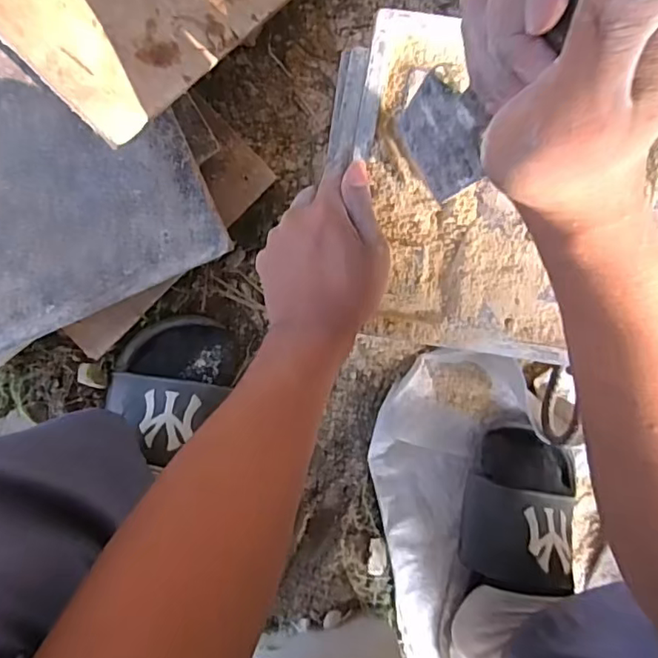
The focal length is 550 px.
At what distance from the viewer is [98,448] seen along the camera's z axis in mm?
392

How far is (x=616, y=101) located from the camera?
0.562ft

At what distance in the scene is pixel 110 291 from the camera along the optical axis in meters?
0.45

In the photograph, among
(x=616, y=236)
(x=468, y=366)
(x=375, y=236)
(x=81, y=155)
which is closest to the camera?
(x=616, y=236)

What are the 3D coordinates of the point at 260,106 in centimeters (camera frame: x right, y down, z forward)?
(-6.7, -21.0, 49.7)

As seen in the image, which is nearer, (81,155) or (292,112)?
(81,155)

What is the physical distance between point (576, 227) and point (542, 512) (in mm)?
391

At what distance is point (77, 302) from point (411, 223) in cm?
28.2

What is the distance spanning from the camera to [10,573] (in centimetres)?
23.2

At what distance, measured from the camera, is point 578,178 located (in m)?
0.20

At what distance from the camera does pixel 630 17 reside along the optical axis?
0.15m

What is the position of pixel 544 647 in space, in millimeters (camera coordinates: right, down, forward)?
(171, 260, 519)

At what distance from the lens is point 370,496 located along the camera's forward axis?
59.7cm

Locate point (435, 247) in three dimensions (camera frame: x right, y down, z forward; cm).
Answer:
(7.4, -6.3, 42.1)

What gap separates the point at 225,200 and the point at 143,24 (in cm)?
16.1

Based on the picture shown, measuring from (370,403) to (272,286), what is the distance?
0.23 metres

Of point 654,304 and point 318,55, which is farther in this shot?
point 318,55

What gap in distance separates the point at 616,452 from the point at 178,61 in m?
0.38

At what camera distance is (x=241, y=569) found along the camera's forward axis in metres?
0.25

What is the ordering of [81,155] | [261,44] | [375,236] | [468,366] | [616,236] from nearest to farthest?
1. [616,236]
2. [375,236]
3. [81,155]
4. [261,44]
5. [468,366]

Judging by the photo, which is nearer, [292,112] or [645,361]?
[645,361]

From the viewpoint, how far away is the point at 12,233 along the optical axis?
427 mm

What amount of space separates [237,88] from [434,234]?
233 millimetres
